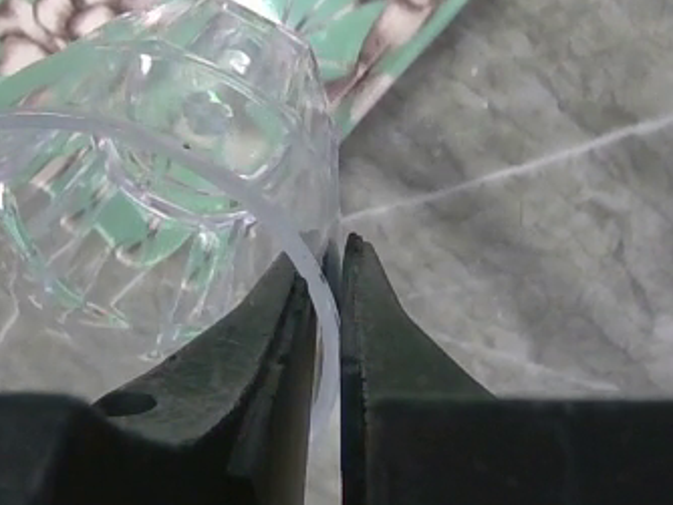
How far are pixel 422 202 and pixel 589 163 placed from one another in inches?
2.29

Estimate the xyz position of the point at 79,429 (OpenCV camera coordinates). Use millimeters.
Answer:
(-11, 8, 36)

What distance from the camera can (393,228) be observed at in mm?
284

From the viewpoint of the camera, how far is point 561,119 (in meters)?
0.26

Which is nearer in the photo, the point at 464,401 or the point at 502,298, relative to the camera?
the point at 464,401

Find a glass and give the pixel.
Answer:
(101, 206)

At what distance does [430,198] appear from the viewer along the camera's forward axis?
0.28 meters

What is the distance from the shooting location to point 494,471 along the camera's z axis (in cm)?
3.3

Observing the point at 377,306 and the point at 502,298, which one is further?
the point at 502,298

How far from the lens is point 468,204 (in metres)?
0.27

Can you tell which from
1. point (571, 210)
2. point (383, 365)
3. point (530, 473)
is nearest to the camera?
point (530, 473)

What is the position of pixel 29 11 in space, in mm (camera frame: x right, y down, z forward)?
(-118, -92, 297)

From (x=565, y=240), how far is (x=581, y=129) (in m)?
0.04

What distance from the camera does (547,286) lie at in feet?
0.90

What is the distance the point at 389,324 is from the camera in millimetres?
101

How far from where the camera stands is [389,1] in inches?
10.05

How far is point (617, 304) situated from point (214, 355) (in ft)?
0.68

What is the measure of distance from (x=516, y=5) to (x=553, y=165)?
54 mm
